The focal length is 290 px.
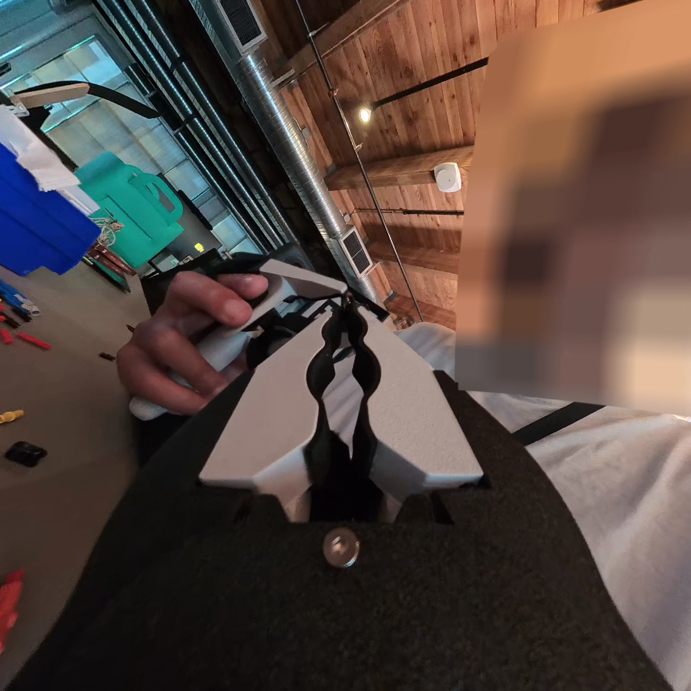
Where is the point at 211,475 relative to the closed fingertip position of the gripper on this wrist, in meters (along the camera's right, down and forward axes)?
(-0.030, 0.044, -0.088)

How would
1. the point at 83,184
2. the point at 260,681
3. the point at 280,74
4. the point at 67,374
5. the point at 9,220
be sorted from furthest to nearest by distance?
1. the point at 280,74
2. the point at 83,184
3. the point at 9,220
4. the point at 67,374
5. the point at 260,681

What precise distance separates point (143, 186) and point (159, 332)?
122.9cm

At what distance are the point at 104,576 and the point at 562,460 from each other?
11.78 inches

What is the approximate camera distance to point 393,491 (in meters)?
0.07

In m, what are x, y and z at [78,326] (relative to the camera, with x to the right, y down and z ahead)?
(-0.328, -0.023, 0.356)

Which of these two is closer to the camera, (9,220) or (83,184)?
(9,220)

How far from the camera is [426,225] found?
3816mm

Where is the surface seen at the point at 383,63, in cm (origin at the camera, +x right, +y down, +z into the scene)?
(35.6, -264.0, 271.5)

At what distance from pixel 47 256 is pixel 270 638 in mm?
477

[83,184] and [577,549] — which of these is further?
[83,184]

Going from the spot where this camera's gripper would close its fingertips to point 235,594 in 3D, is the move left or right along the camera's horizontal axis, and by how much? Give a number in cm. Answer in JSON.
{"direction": "left", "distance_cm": 1.7}

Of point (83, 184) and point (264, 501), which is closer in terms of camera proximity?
point (264, 501)

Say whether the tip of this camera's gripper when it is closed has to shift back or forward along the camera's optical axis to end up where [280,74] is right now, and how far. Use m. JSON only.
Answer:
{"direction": "forward", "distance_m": 2.973}

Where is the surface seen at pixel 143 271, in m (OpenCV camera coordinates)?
(-3.401, -1.253, 4.888)

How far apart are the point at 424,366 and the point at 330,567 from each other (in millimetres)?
66

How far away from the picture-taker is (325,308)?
0.87m

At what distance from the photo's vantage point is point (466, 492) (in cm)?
6.2

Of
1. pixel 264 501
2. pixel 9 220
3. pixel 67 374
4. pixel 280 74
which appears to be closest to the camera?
pixel 264 501

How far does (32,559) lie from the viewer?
129mm

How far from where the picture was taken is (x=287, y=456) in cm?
6.8

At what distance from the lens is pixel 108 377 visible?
315 mm

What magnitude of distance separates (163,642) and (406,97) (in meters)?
3.75

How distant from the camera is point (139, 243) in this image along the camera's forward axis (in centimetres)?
113.5

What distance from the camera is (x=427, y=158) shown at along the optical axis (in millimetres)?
2983

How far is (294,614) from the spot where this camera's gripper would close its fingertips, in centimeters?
12.3

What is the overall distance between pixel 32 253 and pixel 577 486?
58.9cm
